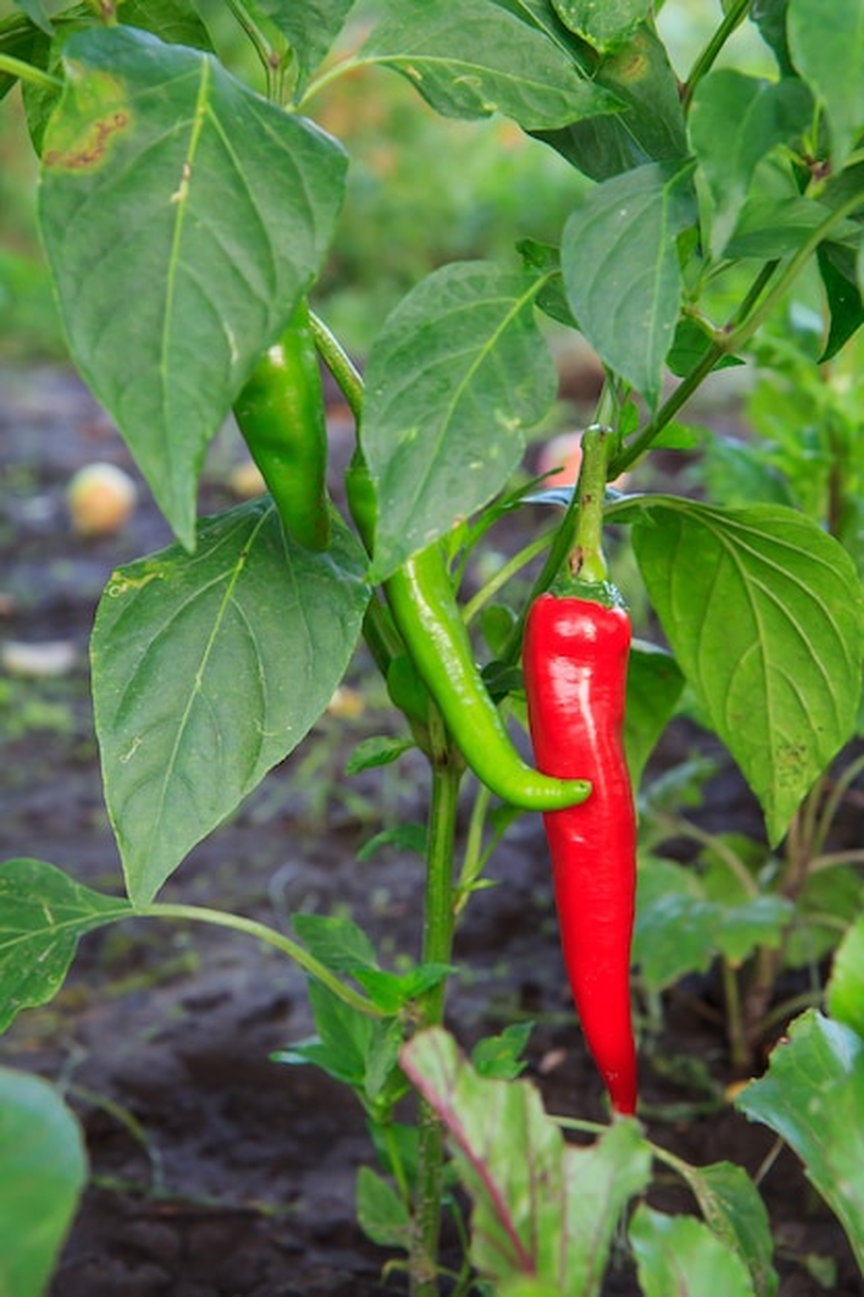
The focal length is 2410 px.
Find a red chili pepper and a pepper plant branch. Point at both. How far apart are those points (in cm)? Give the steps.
Red chili pepper: pixel (587, 827), depth ≈ 59.3 cm
Pepper plant branch: pixel (436, 1001), depth ≈ 62.7 cm
Difference across the image ≈ 6.0 cm
Depth difference = 62.7 - 59.3 = 3.4 cm
Total distance = sqrt(difference across the image^2 + depth difference^2) = sqrt(6.0^2 + 3.4^2) = 6.9 cm
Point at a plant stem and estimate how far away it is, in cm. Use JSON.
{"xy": [266, 939], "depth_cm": 63.3}
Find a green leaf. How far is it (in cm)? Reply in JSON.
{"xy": [177, 239], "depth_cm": 49.9}
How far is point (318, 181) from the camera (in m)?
0.512
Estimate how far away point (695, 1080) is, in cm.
80.7
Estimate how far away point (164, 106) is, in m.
0.508
